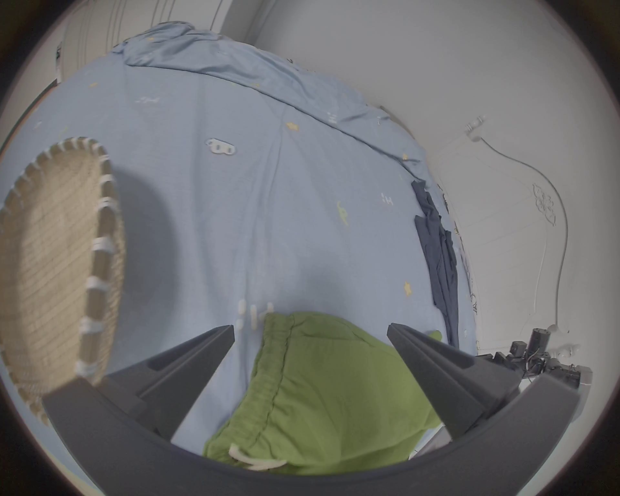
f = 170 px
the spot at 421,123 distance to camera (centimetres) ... 110.4
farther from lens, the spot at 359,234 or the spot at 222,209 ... spot at 359,234
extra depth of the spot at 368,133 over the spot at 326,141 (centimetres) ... 10.5
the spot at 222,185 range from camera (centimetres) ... 20.4
